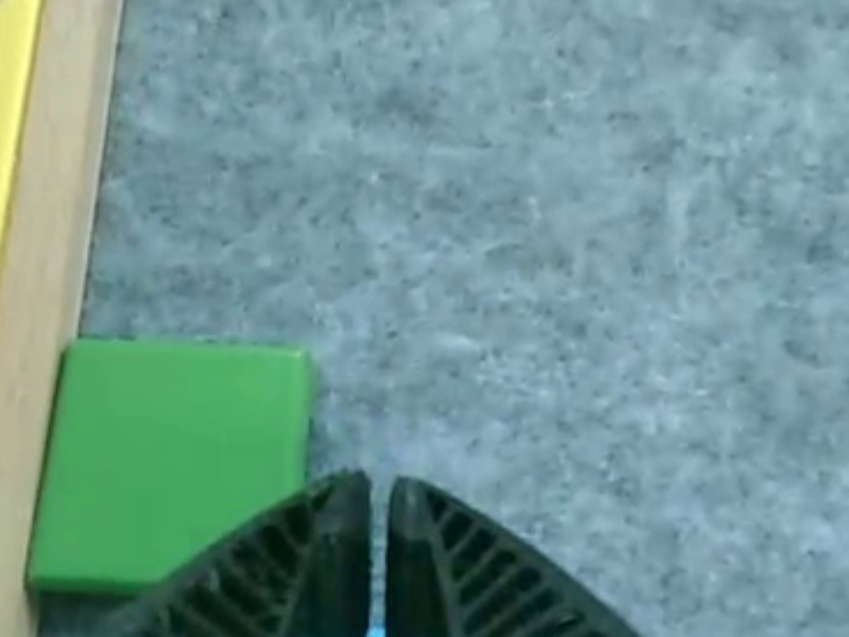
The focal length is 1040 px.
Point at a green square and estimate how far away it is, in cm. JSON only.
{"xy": [169, 465], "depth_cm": 14.4}
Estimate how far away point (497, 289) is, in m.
0.161
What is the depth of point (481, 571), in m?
0.107
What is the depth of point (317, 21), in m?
0.175
